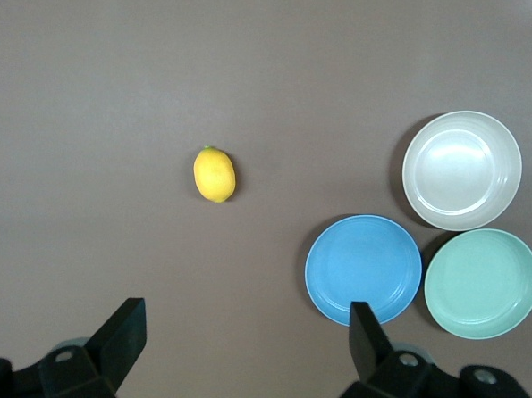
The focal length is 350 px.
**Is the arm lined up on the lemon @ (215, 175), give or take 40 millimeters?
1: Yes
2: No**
2: No

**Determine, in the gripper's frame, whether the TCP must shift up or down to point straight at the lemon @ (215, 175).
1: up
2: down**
1: up

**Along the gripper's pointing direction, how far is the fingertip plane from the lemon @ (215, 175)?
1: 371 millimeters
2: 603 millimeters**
1: 371 millimeters

